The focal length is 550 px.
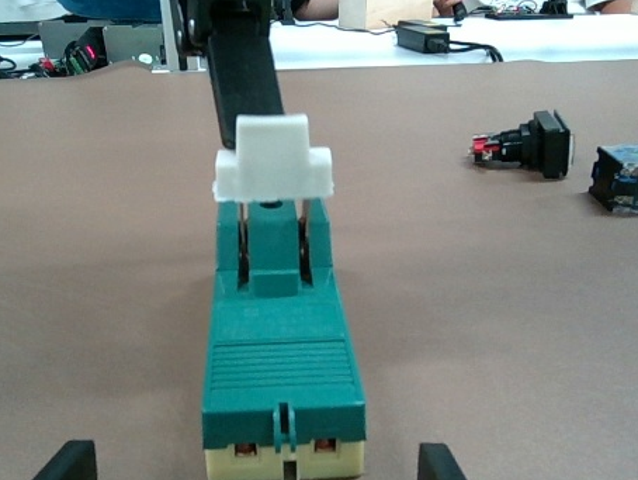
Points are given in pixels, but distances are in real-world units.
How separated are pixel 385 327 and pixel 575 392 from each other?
0.232ft

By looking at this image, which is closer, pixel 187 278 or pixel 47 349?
pixel 47 349

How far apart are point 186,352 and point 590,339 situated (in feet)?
0.512

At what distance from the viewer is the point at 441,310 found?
0.230 meters

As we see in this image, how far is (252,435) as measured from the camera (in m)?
0.139

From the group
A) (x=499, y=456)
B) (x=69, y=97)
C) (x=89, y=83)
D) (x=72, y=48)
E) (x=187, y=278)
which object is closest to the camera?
(x=499, y=456)

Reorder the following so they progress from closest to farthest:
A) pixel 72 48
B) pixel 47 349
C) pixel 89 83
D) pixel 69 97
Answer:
pixel 47 349 → pixel 69 97 → pixel 89 83 → pixel 72 48

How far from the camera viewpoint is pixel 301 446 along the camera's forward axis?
0.469ft

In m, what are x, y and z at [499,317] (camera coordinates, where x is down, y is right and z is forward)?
(0.032, 0.074, 0.226)

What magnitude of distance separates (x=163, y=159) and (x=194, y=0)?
0.208 meters

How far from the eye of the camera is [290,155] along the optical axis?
19.0cm

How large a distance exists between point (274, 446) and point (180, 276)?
12.9 cm

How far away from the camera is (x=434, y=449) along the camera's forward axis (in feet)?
0.466

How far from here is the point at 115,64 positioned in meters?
0.757

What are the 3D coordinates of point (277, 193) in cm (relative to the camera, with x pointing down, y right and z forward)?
(-1.6, -1.5, 19.3)

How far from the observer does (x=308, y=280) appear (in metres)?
0.193

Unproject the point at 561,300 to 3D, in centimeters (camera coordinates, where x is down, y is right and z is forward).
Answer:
(2.6, 10.4, 23.8)

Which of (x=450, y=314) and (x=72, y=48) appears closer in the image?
(x=450, y=314)

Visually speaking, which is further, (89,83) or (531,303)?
(89,83)

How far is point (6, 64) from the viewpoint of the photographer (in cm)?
77.1

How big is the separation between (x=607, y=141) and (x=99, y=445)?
17.14 inches

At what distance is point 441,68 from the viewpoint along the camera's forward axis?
73.2 centimetres

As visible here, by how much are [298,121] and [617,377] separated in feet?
0.471
